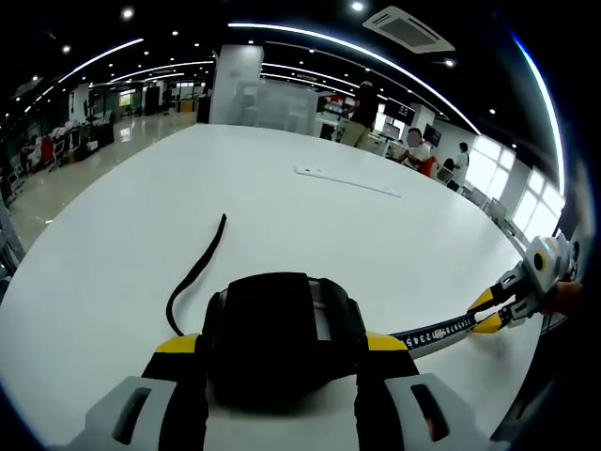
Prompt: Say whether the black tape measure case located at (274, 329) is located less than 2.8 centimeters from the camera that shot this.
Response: No

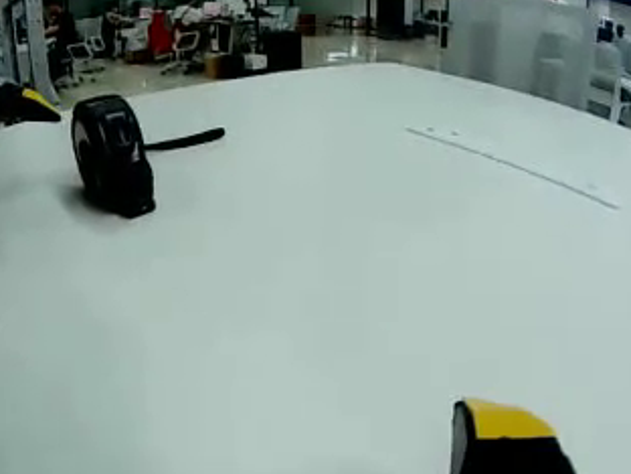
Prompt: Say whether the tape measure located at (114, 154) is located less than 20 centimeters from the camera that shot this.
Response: No

